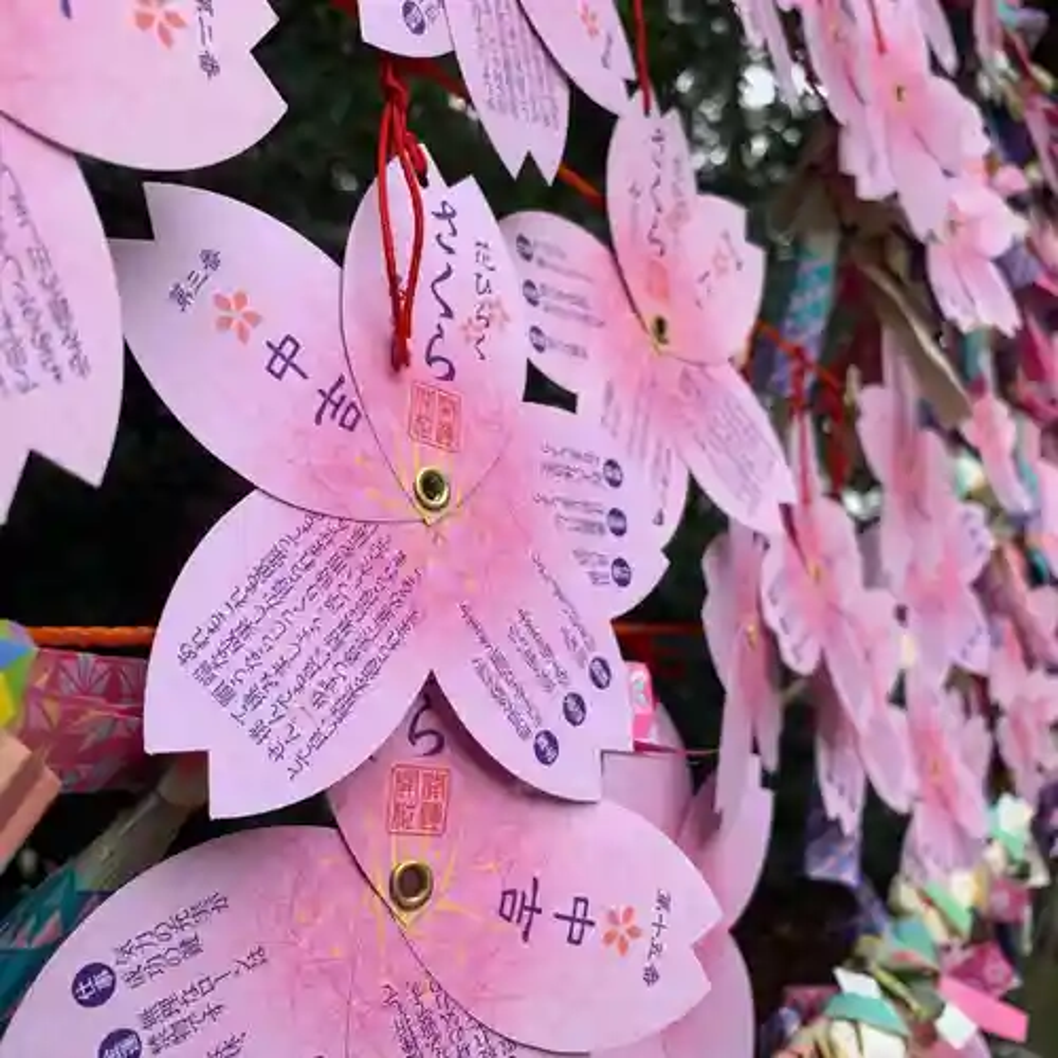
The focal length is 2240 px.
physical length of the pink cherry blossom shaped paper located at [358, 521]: 5 inches
